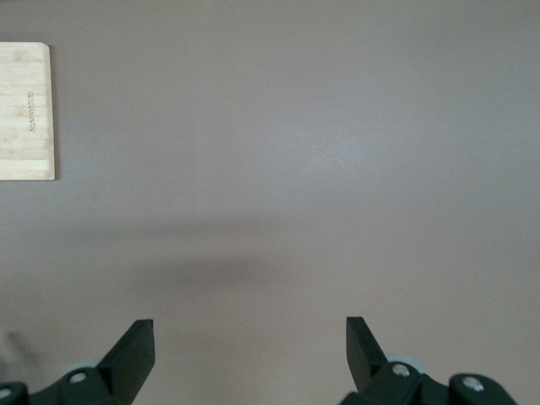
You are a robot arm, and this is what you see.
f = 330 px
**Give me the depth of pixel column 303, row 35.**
0.571 meters

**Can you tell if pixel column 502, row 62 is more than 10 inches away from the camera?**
yes

